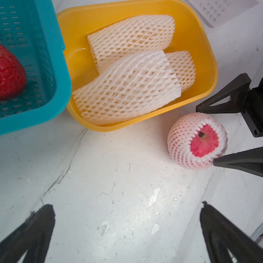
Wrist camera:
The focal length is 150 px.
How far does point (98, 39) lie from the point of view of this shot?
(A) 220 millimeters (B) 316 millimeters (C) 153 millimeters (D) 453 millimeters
A
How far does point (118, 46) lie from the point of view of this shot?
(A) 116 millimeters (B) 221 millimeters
B
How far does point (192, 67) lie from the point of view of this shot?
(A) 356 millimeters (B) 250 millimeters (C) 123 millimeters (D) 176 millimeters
B
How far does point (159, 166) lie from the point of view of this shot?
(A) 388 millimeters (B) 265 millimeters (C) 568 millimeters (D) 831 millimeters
B
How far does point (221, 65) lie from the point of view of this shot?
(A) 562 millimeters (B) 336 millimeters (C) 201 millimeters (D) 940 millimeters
B
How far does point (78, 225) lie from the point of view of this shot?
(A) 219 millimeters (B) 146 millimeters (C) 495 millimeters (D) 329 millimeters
A
